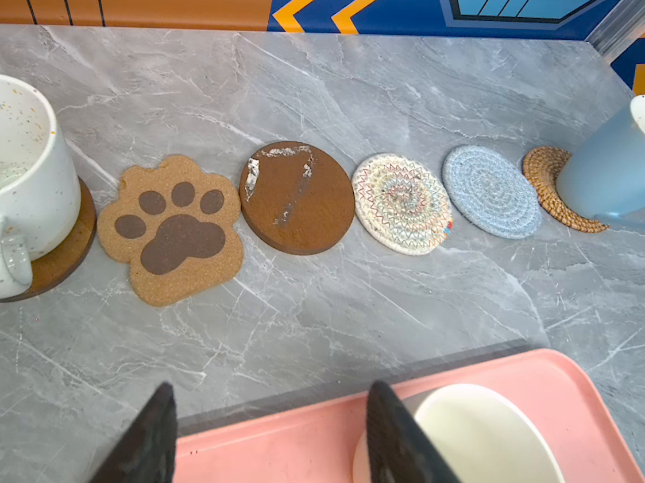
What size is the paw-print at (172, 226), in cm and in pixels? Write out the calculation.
True span ≈ 11.3 cm
Edges: (107, 253), (239, 199)
Span in pixels = sqrt((239 - 107)^2 + (253 - 199)^2) = 143 px
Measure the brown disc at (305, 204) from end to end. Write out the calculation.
True span ≈ 10.7 cm
Edges: (246, 165), (346, 231)
Span in pixels = sqrt((346 - 246)^2 + (231 - 165)^2) = 120 px
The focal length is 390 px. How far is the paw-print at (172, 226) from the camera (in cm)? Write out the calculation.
Depth = focal length * true span / span in pixels = 390 * 11.3 / 143 = 30.8 cm
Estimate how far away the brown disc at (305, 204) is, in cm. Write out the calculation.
Depth = focal length * true span / span in pixels = 390 * 10.7 / 120 = 34.8 cm
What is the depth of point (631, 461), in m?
0.284
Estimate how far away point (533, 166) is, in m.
0.444
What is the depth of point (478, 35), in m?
0.612
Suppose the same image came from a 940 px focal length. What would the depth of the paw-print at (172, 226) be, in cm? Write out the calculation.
Depth = focal length * true span / span in pixels = 940 * 11.3 / 143 = 74.3 cm
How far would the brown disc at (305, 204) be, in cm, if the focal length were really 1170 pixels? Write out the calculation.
Depth = focal length * true span / span in pixels = 1170 * 10.7 / 120 = 104.3 cm
